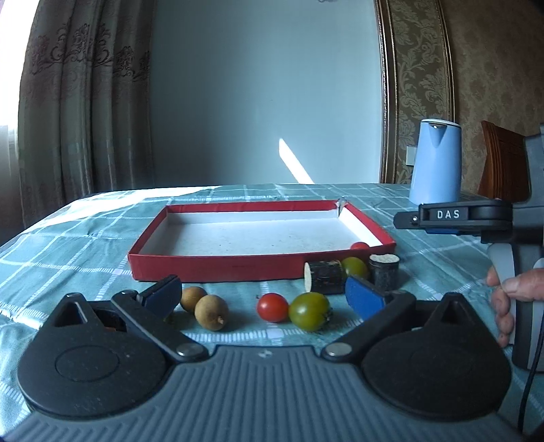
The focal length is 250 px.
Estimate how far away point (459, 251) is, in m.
0.313
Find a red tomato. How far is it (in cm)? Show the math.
Position in the image: (272, 307)
Edges: (272, 292), (272, 322)
Size in pixels = 322 - 292 = 30 px
True size ≈ 2.6 cm
Depth = focal length * true size / size in pixels = 250 * 2.6 / 30 = 21.7 cm
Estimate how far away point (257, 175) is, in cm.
127.9
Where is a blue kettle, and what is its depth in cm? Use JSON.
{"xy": [437, 166], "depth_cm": 51.6}
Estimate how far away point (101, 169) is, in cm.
92.4
